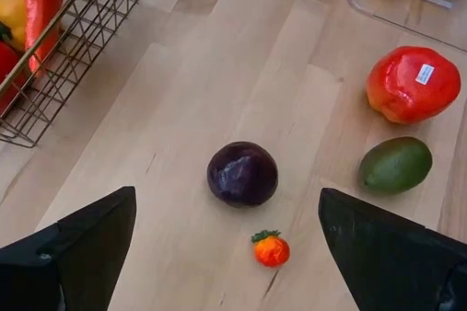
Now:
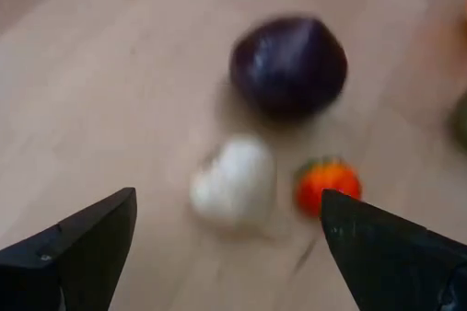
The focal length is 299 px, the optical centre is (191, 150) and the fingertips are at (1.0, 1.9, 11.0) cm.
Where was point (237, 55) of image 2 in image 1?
[211, 169]
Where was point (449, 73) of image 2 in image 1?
[360, 135]
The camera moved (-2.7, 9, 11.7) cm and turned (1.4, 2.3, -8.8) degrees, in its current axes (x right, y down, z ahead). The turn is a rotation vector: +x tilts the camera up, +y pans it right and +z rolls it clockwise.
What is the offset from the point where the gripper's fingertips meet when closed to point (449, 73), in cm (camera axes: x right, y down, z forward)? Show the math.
Match in image 1: (360, 135)
Lens distortion: small
Corrected for the turn = (360, 135) rotated by (-1.4, -2.3, 8.8) degrees = (344, 167)
Shift in x = 344 - 449 = -105 px
Pixels from centre = 344 - 191 = 153 px
Depth = (focal length * move right - pixels from centre * move ahead) / shift = (299 * (-2.7) - 153 * 11.7) / (-105) = (-807.3 - 1790.1) / (-105) = -2597.4 / (-105) = 24.7 cm
Right of the camera: about 21.6 cm
Down from the camera: about -6.5 cm
From the fingertips = (right, down, depth) - fingertips = (21.6, -6.5, 24.7) - (1.0, 1.9, 11.0) = (20.6, -8.4, 13.7) cm
Would closing now pinch that exact spot? no
